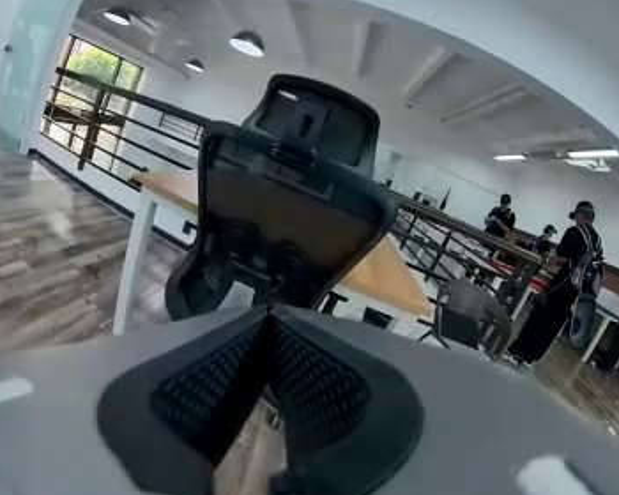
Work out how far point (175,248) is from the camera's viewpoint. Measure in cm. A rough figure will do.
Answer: 186
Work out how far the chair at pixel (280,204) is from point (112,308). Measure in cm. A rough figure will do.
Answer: 107
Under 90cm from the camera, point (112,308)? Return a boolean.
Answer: false
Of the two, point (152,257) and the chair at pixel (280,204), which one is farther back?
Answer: point (152,257)
